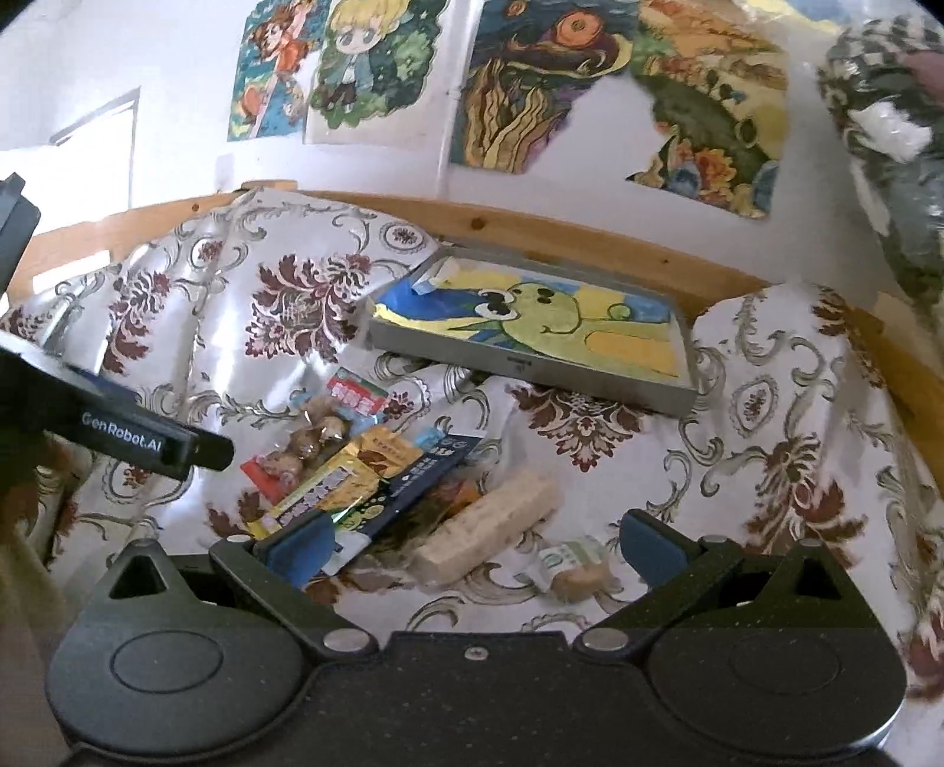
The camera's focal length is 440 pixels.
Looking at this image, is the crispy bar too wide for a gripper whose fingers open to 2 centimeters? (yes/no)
Yes

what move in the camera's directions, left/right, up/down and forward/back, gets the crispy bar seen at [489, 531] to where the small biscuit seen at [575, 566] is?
Right by 5.7 centimeters; down by 1.9 centimeters; back by 2.8 centimeters

